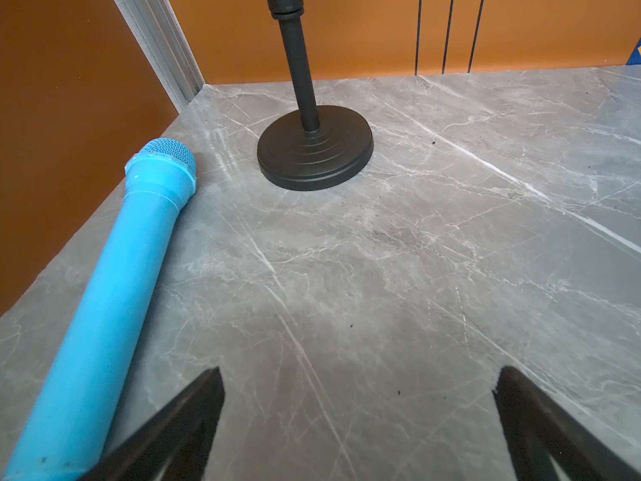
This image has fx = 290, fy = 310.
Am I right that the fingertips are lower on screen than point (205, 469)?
no
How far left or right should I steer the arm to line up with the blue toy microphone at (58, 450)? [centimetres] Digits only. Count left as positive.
13.6
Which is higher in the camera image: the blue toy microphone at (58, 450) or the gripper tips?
the gripper tips
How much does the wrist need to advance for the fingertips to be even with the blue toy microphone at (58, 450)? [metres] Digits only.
0.008
